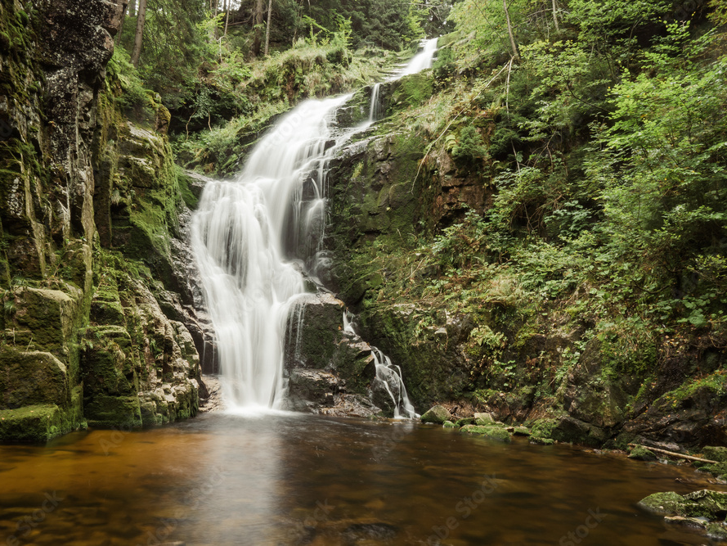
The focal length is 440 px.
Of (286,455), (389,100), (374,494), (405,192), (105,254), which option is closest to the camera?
(374,494)

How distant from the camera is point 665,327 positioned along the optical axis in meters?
6.47

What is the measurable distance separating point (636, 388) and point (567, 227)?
419 centimetres

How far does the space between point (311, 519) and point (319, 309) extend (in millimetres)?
7456

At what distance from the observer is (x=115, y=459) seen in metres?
4.85

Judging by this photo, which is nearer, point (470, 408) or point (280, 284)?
point (470, 408)

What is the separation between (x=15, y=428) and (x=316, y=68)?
2008 cm

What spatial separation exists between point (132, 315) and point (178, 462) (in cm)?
359

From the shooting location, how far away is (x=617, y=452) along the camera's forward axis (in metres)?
6.35

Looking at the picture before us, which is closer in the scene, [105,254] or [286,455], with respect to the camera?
[286,455]

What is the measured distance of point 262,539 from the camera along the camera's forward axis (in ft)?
10.6

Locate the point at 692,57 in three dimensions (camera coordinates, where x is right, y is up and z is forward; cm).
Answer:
(677, 443, 926)

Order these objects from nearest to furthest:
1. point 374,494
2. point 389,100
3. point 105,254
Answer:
point 374,494
point 105,254
point 389,100

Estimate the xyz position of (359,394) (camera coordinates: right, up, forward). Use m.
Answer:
(-0.10, -2.74, 9.91)

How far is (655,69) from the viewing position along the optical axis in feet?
32.0

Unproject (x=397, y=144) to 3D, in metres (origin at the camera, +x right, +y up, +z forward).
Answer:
(0.99, 3.82, 13.16)

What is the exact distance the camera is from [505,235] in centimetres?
1055

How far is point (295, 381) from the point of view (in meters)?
10.0

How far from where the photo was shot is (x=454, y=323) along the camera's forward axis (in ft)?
31.6

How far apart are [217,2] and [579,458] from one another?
101 feet

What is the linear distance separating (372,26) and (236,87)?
12267mm

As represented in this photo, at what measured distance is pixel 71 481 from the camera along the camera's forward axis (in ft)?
13.2

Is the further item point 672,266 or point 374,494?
point 672,266
